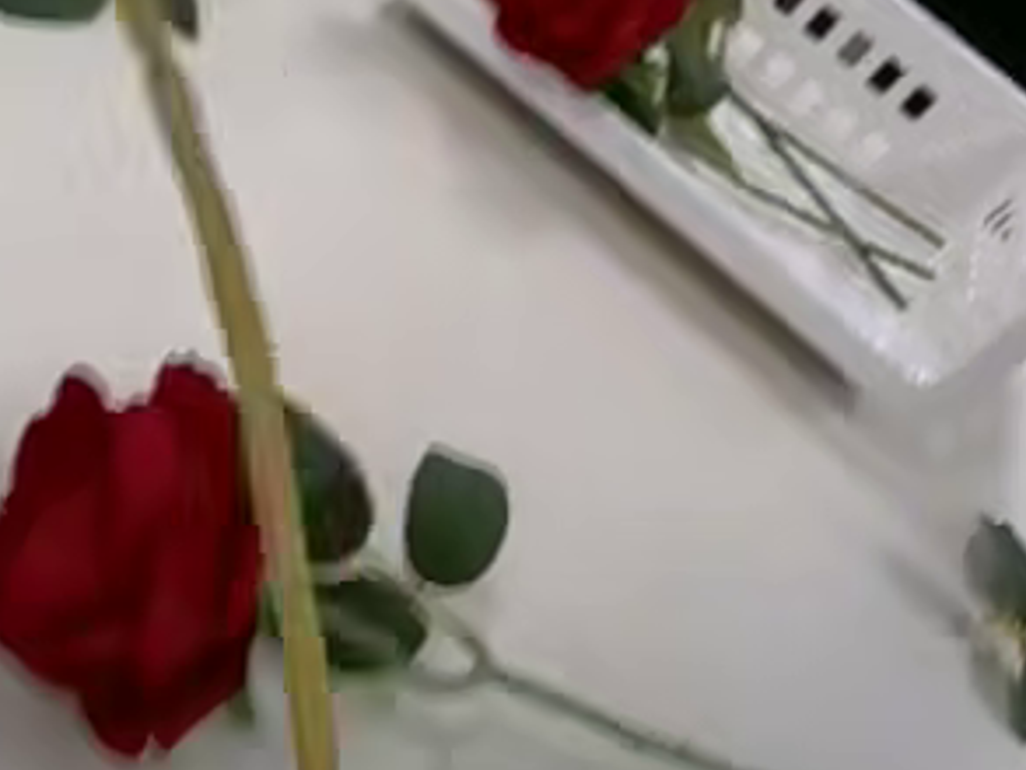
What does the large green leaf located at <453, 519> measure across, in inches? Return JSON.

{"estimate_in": 1.2}

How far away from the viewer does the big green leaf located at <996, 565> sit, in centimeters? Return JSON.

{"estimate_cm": 61.1}

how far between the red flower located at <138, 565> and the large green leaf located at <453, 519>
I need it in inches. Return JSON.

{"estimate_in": 4.6}

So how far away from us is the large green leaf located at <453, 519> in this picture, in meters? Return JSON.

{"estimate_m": 0.395}

